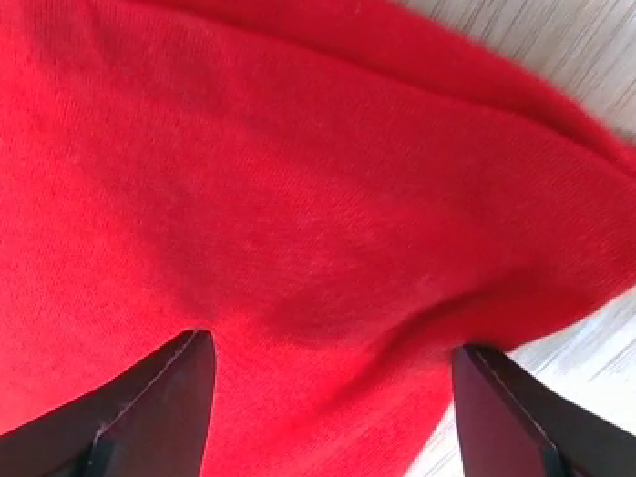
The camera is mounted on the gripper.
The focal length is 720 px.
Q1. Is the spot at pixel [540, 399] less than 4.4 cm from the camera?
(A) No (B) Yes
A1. A

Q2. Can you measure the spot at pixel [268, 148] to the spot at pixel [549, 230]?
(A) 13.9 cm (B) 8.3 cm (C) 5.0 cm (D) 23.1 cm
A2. C

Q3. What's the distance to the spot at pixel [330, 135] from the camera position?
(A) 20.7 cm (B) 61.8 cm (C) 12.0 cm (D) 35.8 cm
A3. C

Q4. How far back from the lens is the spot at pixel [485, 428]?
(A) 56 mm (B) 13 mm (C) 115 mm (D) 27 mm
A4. C

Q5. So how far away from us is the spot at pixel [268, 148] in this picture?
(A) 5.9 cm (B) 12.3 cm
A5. B

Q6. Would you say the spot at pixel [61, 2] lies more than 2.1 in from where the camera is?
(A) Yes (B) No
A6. A

